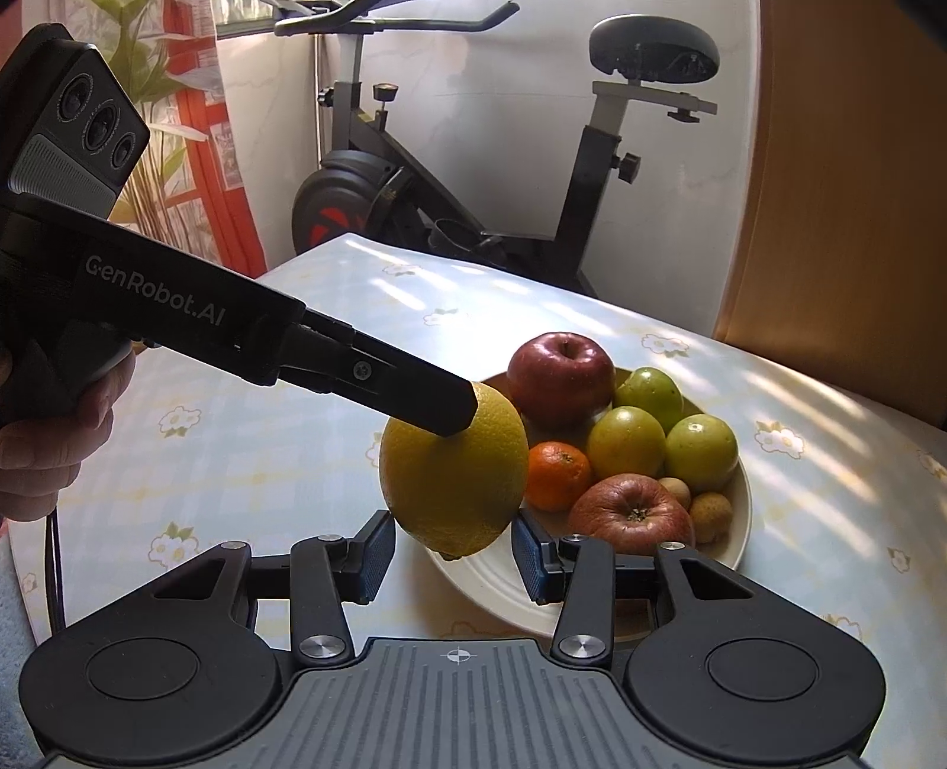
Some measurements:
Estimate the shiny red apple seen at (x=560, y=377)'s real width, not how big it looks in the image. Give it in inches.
2.6 in
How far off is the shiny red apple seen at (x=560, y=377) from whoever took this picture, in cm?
25.2 cm
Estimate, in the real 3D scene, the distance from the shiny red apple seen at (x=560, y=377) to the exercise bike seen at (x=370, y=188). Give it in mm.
855 mm
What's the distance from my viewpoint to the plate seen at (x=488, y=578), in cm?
21.3 cm
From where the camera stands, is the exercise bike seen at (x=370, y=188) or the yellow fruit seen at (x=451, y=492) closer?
The yellow fruit
